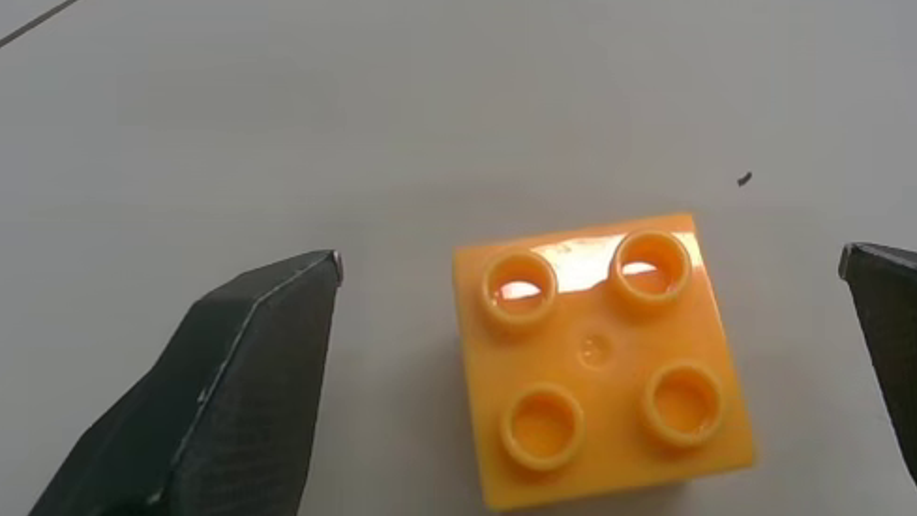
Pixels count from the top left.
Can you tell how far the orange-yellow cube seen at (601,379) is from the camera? Approx. 9.6 cm.
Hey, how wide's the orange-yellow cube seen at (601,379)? Approx. 3.4 cm.
